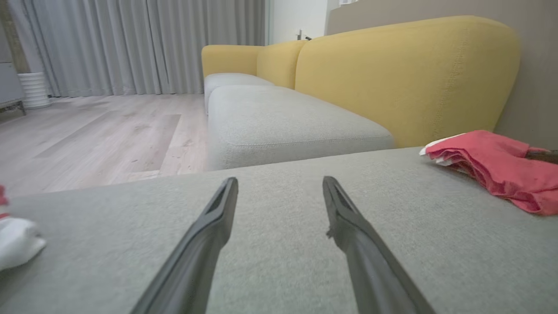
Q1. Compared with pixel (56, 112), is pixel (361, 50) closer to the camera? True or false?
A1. True.

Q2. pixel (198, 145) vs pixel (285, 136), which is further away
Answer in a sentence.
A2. My answer is pixel (198, 145).

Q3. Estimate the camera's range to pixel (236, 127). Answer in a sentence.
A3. The depth is 58.7 cm.

